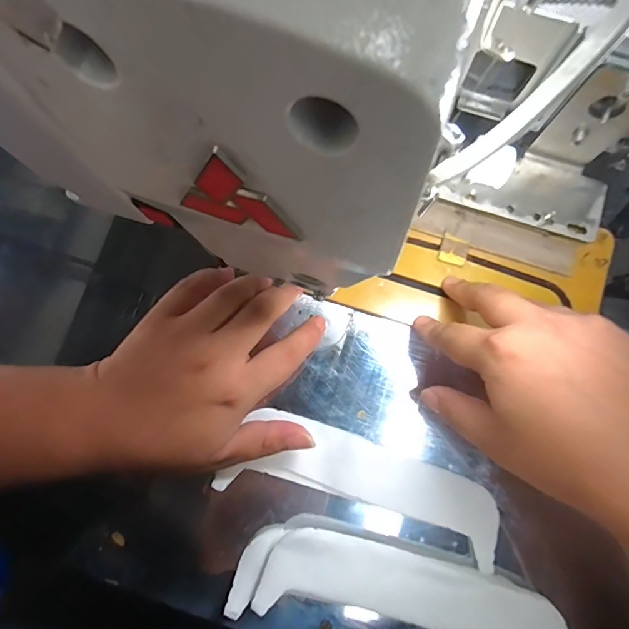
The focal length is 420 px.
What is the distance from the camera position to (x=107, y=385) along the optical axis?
250mm

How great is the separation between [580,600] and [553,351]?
0.21 meters

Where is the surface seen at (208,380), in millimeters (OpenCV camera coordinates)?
(-63, 39, 252)

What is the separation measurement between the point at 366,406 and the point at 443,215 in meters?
0.15

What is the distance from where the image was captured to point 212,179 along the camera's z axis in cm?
10.6

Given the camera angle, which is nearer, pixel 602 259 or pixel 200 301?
pixel 200 301

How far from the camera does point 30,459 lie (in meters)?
0.23

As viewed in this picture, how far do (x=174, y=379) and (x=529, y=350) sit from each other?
0.644 feet

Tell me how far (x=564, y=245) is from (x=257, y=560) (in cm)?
31.4

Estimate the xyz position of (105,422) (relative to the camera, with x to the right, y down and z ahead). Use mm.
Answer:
(-119, 62, 241)

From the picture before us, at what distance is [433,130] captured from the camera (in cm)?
7.3

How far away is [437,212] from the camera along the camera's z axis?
322 millimetres

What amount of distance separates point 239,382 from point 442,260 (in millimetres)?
174

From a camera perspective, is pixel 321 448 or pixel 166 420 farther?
pixel 321 448

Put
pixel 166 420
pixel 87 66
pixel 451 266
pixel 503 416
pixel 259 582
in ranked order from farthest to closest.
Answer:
1. pixel 451 266
2. pixel 259 582
3. pixel 166 420
4. pixel 503 416
5. pixel 87 66

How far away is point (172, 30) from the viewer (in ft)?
0.23

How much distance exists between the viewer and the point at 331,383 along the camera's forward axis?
309 mm

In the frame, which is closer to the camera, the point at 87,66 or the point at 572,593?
the point at 87,66

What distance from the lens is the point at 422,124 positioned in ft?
0.23

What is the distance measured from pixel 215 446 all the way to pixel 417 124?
0.23 m

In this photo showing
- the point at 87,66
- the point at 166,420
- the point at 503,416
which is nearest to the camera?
the point at 87,66

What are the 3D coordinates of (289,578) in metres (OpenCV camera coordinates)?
(-0.016, 0.169, 0.270)

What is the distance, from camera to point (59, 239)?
334 millimetres
